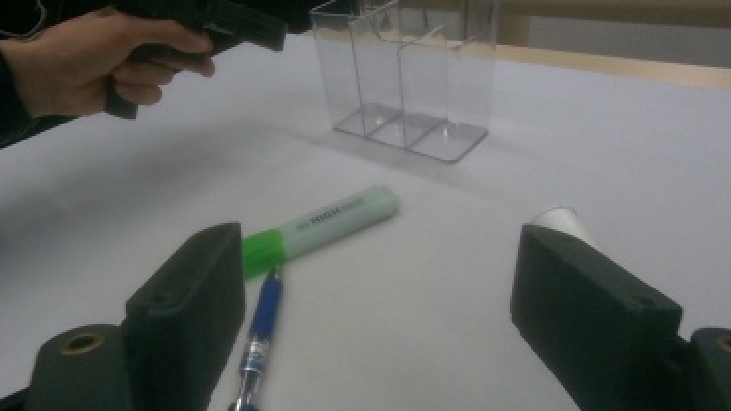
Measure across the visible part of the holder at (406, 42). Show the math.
True span ≈ 13.3 cm
Edge pixels: (323, 73), (493, 77)
Span in the image = √((493 - 323)² + (77 - 73)²) = 170 px
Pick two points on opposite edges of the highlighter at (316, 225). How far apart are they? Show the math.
True span ≈ 2.0 cm
Edge pixels: (312, 215), (324, 244)
Span in the image = √((324 - 312)² + (244 - 215)²) = 31 px
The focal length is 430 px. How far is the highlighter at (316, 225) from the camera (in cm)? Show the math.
Distance = focal length × true span / span in the image = 430 × 2.0 / 31 = 27.7 cm
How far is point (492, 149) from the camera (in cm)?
32.6
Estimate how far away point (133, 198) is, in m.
0.349
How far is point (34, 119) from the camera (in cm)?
31.3
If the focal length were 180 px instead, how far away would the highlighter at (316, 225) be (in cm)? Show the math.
Distance = focal length × true span / span in the image = 180 × 2.0 / 31 = 11.6 cm
